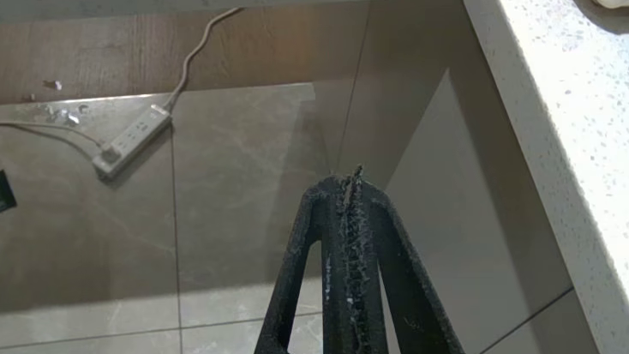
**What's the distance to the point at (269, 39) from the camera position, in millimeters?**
About 1530mm.

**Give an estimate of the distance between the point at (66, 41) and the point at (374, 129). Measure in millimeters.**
That's roughly 1020mm.

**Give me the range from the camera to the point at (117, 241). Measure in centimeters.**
That's 117.1cm.

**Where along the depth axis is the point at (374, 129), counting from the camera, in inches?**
Roughly 32.1in from the viewpoint.

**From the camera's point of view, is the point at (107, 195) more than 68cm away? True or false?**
True.

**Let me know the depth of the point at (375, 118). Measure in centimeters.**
Roughly 80.1cm.

